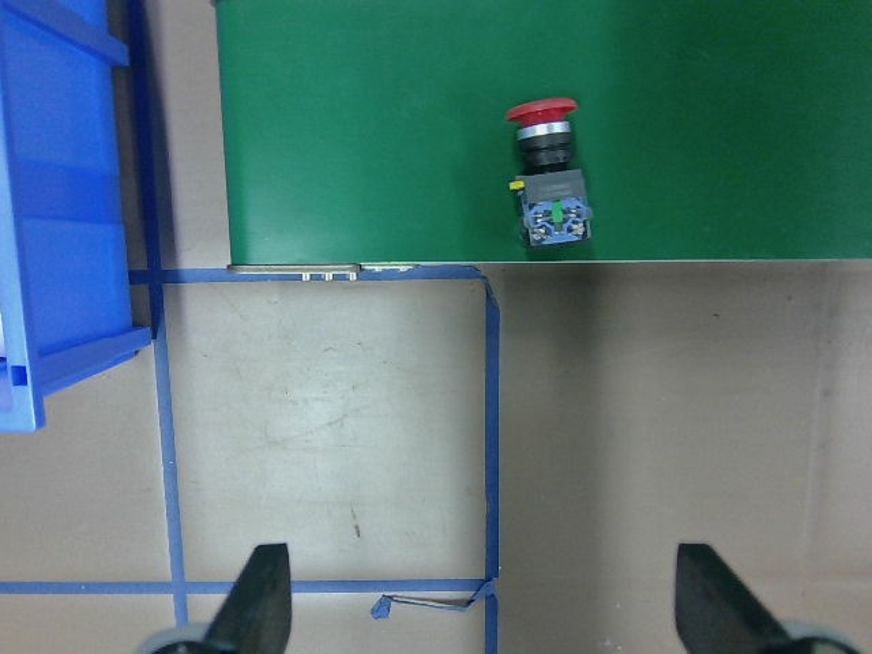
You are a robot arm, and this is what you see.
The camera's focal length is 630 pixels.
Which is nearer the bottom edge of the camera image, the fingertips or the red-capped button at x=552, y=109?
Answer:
The fingertips are closer to the bottom edge than the red-capped button at x=552, y=109.
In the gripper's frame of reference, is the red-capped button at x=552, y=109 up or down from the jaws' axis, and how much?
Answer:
The gripper's vertical error to the red-capped button at x=552, y=109, expressed in its own frame, is 0.157 metres up.
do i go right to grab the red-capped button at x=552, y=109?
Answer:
Yep
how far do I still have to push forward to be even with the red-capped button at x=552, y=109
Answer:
In the pointing direction, the distance still to close between the jaws and the red-capped button at x=552, y=109 is 0.210 metres.
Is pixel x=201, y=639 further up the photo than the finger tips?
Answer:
Nope.
